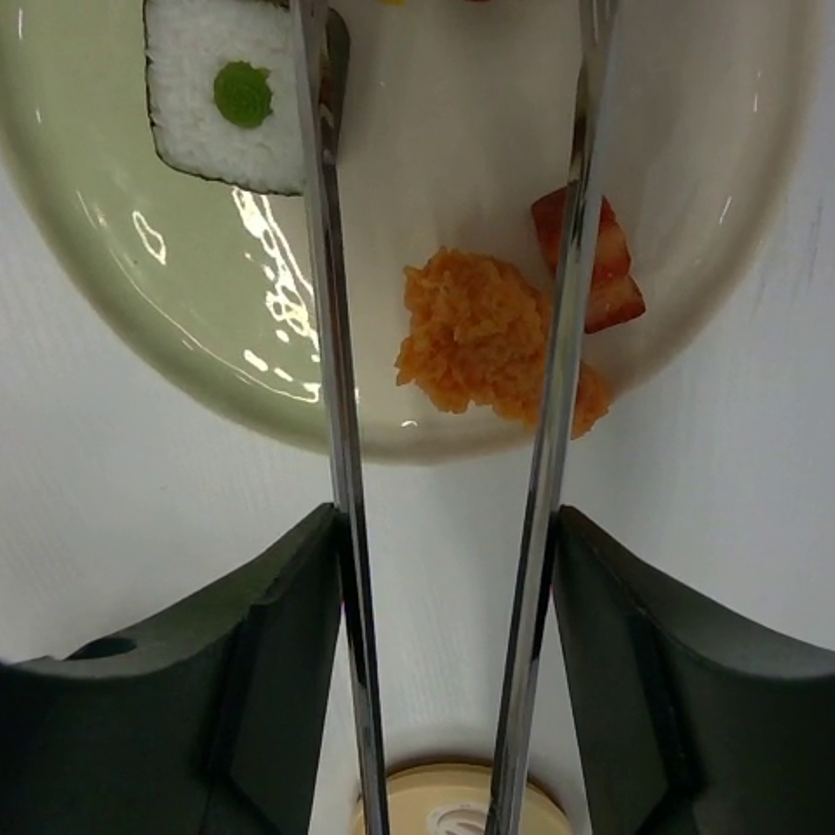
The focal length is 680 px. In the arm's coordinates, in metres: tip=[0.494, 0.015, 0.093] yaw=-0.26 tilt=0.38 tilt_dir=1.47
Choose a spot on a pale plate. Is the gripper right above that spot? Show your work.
Pale plate: at (460, 94)
Where the gripper would land: (464, 366)
Offset right in the image ≈ -0.001 m
Offset up in the image ≈ 0.081 m
Image right, in the arm's axes = (cos(yaw), sin(yaw)) = (cos(-0.26), sin(-0.26)) = (0.966, -0.257)
Image up, in the arm's axes = (-sin(yaw), cos(yaw)) = (0.257, 0.966)
Move = offset right · image right + offset up · image up = -0.001 · (0.966, -0.257) + 0.081 · (0.257, 0.966) = (0.020, 0.079) m
New position = tip + move = (0.494, 0.015) + (0.020, 0.079) = (0.514, 0.094) m
Distance to move = √(0.020² + 0.079²) = 0.081 m
Lined up (within 0.02 m)? 0.081 ≥ 0.02, so no
